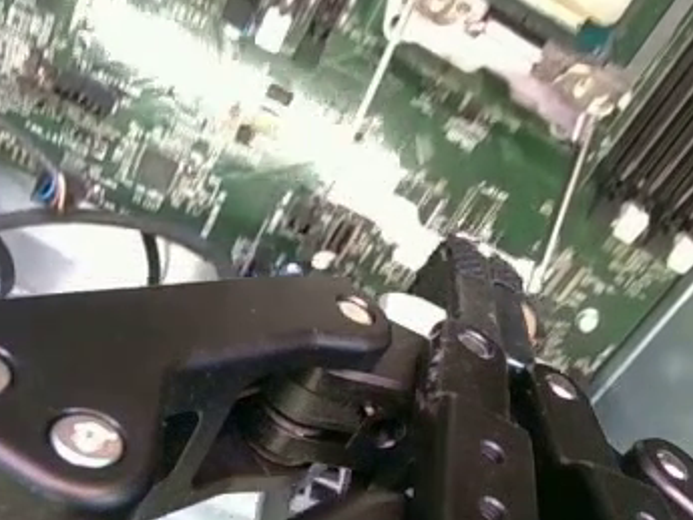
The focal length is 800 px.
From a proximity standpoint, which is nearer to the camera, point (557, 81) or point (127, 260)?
point (557, 81)

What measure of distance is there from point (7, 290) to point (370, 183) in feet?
0.399

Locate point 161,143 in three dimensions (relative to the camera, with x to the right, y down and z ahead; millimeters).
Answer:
(-55, -35, 250)

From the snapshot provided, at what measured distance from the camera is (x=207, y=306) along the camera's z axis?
9.9cm

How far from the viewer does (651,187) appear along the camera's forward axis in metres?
0.238

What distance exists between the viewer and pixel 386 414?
112 millimetres

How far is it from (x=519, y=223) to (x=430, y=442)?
0.172 m

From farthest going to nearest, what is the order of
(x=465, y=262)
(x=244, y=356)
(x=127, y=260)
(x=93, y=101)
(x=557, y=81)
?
1. (x=127, y=260)
2. (x=93, y=101)
3. (x=557, y=81)
4. (x=465, y=262)
5. (x=244, y=356)

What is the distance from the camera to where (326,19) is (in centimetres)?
22.5

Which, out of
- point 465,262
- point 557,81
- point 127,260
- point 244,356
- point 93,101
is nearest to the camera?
point 244,356

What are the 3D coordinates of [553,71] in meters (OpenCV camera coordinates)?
(0.058, -0.052, 0.224)

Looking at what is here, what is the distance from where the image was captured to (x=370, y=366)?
0.111 m

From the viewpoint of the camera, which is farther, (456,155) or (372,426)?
(456,155)

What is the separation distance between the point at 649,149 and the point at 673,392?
0.073 m

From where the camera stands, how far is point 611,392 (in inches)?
10.42

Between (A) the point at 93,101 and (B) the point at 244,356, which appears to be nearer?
(B) the point at 244,356

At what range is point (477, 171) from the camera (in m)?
0.245

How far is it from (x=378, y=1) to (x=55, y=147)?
0.108 metres

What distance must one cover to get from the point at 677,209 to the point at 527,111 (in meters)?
0.056

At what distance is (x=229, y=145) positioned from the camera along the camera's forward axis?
0.814 feet

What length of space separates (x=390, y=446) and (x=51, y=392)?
2.06 inches

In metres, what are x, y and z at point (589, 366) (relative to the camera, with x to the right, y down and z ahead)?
(0.086, 0.038, 0.275)

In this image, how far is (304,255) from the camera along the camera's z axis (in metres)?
0.264
